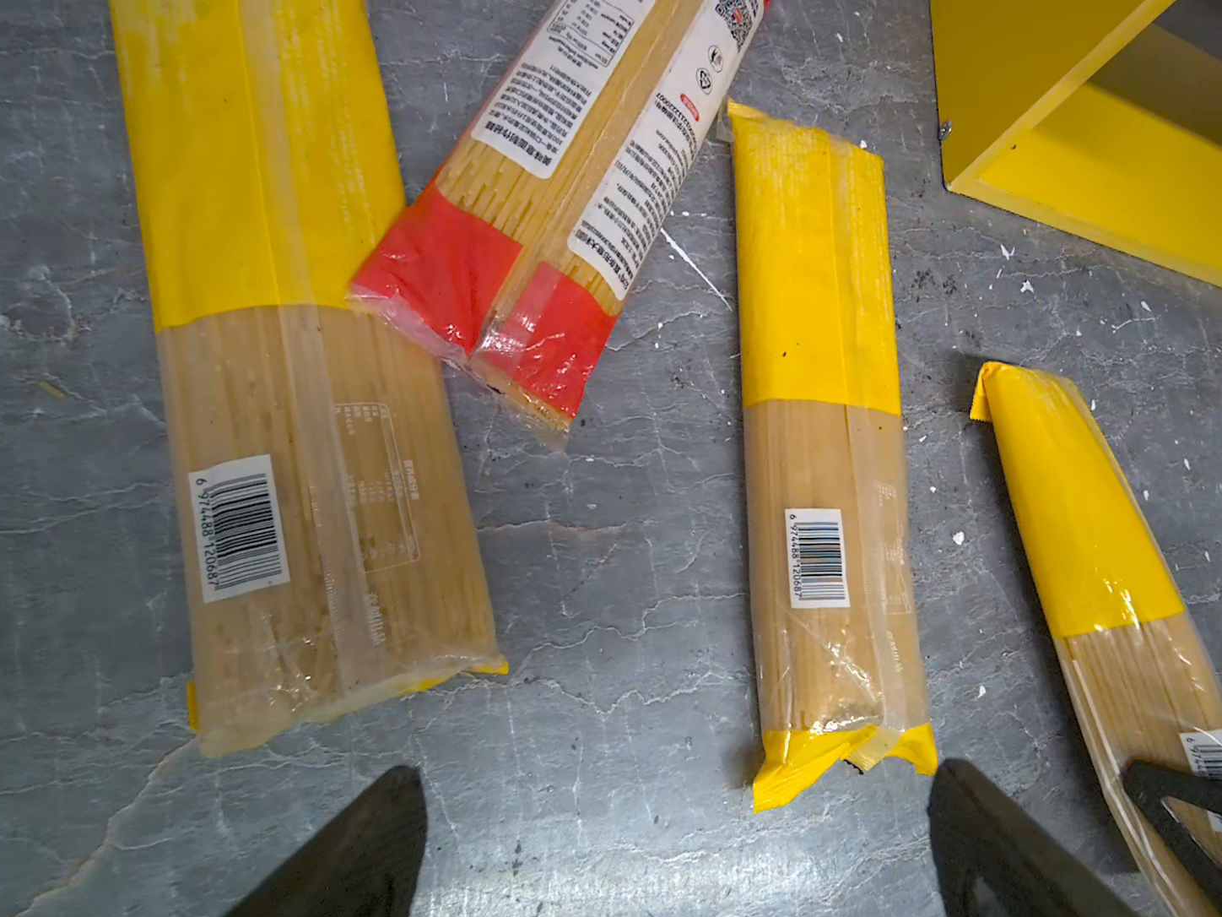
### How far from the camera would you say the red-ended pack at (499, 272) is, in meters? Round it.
0.22 m

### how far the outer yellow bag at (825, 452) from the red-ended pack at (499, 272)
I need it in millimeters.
150 mm

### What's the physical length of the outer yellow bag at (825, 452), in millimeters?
276 mm

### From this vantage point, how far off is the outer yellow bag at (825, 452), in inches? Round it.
10 in

